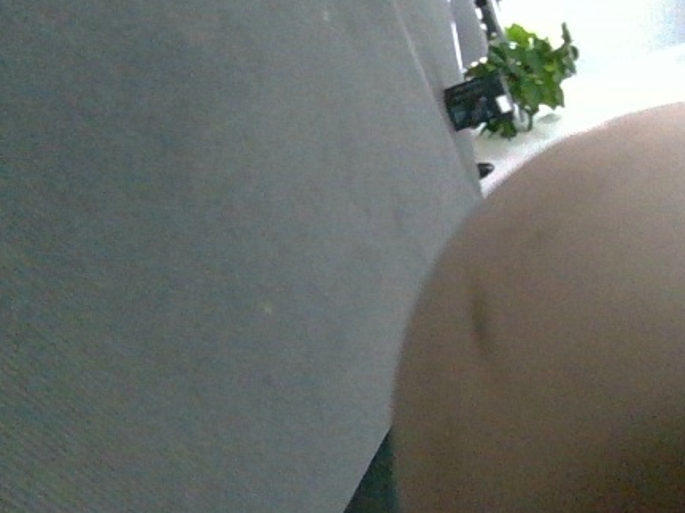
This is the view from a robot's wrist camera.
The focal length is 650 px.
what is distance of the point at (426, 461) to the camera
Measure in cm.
The point at (426, 461) sits about 6.7 cm away.
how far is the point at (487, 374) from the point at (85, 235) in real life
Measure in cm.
Straight line: 21.7 cm.
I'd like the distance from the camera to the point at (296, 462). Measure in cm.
Depth: 33.5 cm.
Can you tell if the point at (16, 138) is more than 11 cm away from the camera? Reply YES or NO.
YES
